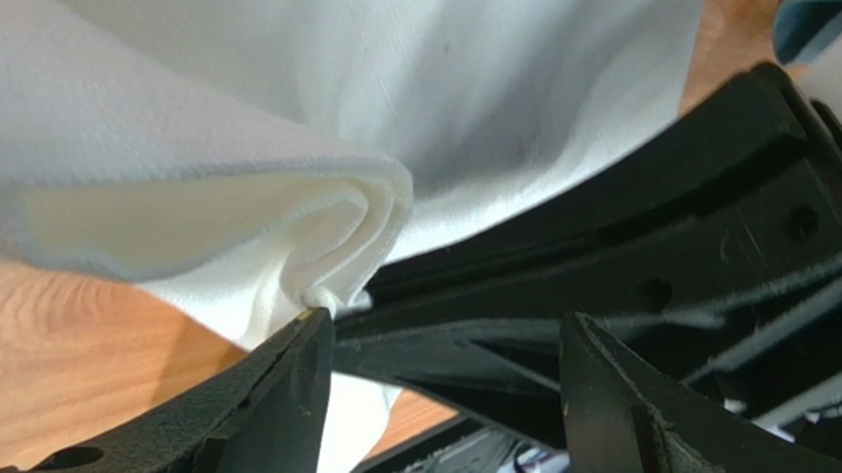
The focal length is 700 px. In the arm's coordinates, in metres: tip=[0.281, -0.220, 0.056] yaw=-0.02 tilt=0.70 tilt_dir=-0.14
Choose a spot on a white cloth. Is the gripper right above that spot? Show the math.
White cloth: at (127, 55)
Spot straight below the gripper: (374, 243)
Offset right in the picture: about -0.029 m
Offset up in the picture: about 0.055 m
Picture right, in the arm's axes = (cos(yaw), sin(yaw)) = (cos(-0.02), sin(-0.02)) = (1.000, -0.020)
Picture up, in the arm's axes = (-sin(yaw), cos(yaw)) = (0.020, 1.000)
Move = offset right * picture right + offset up * picture up = -0.029 * (1.000, -0.020) + 0.055 * (0.020, 1.000) = (-0.028, 0.056) m
New position = tip + move = (0.281, -0.220) + (-0.028, 0.056) = (0.253, -0.164) m
Length of the move = sqrt((-0.028)^2 + 0.056^2) = 0.063 m
Lined up (within 0.02 m)? 0.063 >= 0.02, so no
